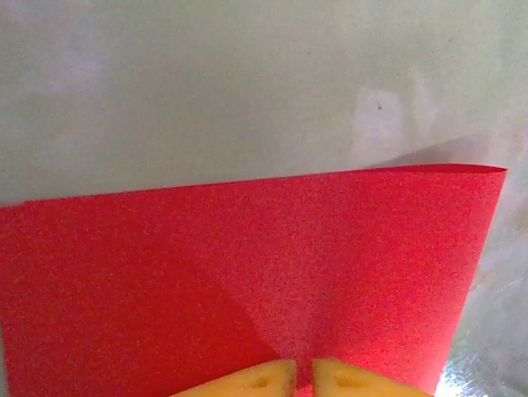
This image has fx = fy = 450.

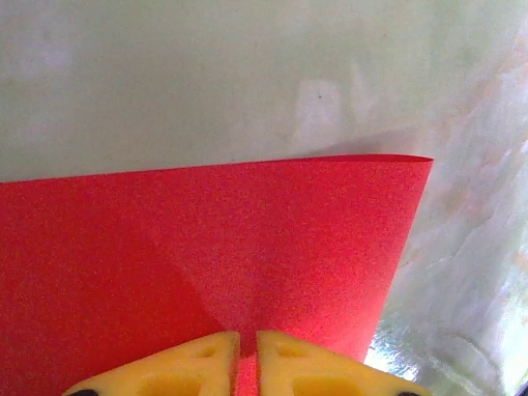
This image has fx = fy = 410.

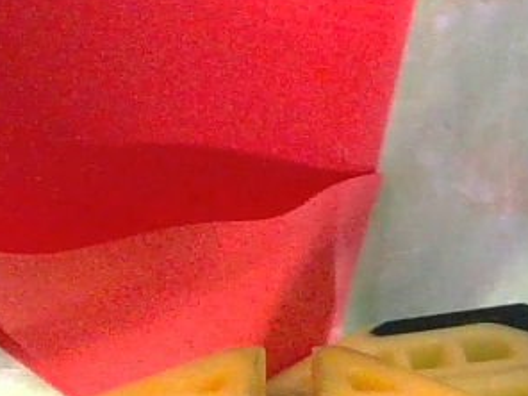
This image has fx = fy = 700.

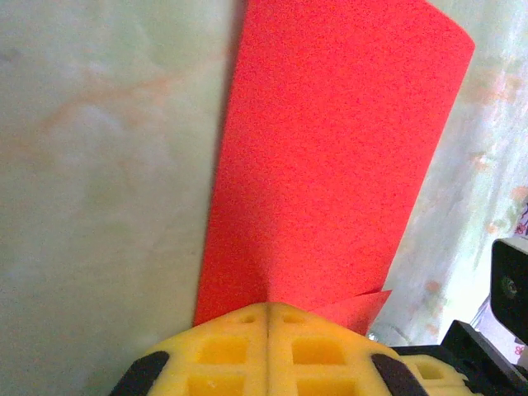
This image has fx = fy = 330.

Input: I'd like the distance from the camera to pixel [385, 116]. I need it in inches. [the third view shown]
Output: 5.8
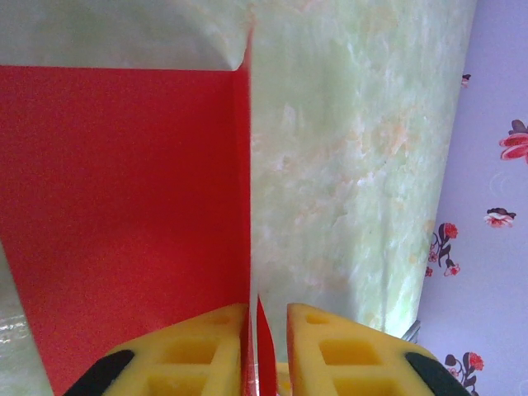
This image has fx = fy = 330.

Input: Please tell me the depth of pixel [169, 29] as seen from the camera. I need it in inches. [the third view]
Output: 4.0
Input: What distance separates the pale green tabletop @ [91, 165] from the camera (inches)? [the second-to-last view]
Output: 1.9
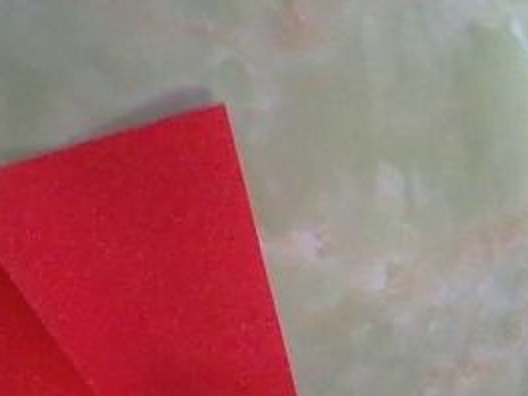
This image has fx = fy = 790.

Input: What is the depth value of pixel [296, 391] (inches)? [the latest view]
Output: 8.1
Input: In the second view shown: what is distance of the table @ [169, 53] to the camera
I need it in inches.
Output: 2.3
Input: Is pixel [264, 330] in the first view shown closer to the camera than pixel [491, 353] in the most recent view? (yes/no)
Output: yes
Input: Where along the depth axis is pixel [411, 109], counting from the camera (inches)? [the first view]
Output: 3.4
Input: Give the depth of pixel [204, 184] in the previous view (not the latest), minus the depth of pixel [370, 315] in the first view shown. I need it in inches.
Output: 1.7
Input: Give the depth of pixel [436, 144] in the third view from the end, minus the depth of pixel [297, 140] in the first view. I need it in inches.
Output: 2.6
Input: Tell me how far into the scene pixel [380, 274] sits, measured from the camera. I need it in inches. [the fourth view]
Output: 5.8
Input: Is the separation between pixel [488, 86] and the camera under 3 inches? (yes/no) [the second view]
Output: no
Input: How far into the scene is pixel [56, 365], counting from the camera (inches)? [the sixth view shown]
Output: 6.3
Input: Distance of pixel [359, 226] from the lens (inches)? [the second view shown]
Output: 4.0
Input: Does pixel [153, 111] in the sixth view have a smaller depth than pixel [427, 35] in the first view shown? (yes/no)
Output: no
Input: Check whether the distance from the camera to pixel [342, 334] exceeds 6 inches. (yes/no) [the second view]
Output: no
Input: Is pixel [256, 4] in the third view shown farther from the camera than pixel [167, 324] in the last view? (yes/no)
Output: no
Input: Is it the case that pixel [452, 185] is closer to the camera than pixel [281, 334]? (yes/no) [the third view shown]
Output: no
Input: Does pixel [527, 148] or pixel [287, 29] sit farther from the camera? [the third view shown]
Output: pixel [527, 148]
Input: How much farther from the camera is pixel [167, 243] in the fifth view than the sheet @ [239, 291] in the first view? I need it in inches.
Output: 2.1
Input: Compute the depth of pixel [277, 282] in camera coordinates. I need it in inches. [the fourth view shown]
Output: 3.7
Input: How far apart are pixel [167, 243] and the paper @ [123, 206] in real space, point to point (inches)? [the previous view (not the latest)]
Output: 1.0
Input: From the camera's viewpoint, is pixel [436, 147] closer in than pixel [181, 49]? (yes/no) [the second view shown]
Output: no
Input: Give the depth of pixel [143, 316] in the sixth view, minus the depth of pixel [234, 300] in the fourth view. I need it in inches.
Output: 3.6
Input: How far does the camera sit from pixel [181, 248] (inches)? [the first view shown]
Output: 2.6
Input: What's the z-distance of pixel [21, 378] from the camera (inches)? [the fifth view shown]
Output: 3.9
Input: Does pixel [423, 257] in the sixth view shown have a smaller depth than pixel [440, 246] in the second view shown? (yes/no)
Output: no
